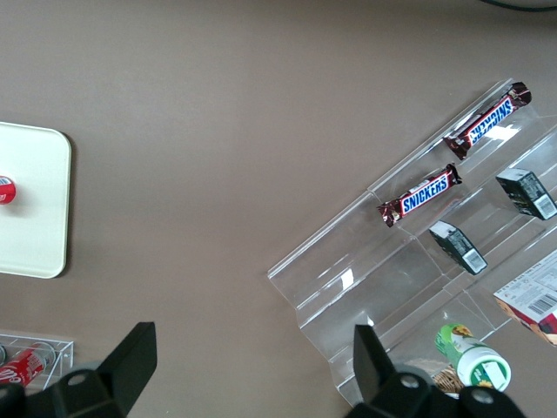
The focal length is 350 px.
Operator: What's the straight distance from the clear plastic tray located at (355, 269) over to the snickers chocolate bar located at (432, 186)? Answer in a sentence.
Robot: Measured point to point, the clear plastic tray located at (355, 269) and the snickers chocolate bar located at (432, 186) are 0.189 m apart.
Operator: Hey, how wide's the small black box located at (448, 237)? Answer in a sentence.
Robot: The estimated width of the small black box located at (448, 237) is 0.035 m.
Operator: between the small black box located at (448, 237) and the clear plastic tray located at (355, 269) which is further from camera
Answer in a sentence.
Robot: Comparing how far the small black box located at (448, 237) and the clear plastic tray located at (355, 269) are from the camera, the farther is the clear plastic tray.
